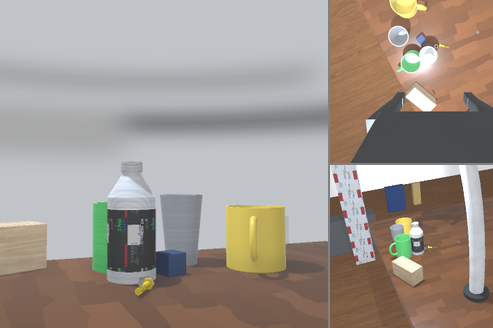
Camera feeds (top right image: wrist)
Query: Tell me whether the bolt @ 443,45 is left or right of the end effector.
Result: right
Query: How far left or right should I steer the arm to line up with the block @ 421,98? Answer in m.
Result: 0.03 left
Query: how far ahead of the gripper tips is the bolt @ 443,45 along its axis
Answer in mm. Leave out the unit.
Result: 443
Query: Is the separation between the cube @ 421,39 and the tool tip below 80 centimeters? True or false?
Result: True.
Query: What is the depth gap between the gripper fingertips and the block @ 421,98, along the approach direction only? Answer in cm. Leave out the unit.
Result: 38
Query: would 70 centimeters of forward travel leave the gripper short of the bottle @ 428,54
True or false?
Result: False.
